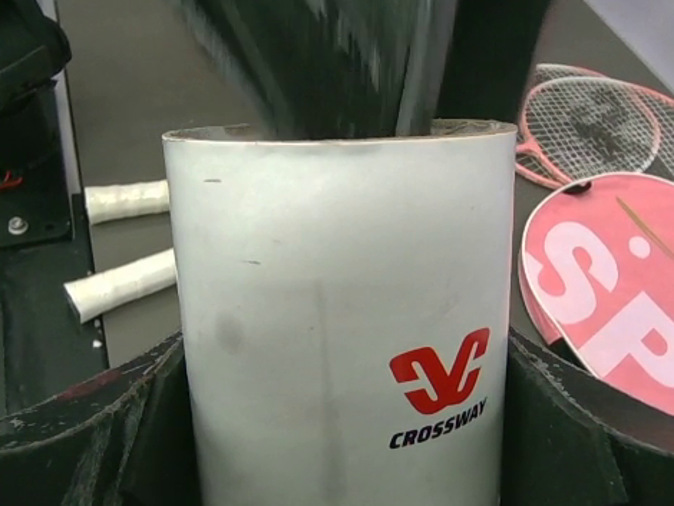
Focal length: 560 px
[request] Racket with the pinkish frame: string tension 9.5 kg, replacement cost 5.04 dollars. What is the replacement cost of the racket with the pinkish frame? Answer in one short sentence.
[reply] Its replacement cost is 5.04 dollars.
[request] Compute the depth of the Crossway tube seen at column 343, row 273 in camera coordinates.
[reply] 0.078 m
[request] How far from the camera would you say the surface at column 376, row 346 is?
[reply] 0.081 m
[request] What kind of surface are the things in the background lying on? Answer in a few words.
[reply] A plain grey surface
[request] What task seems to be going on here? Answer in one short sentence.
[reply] A gripper seems to be handling a white tube near some rackets.
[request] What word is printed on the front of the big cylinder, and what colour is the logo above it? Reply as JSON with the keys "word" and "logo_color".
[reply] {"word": "CROSSWAY", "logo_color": "red"}
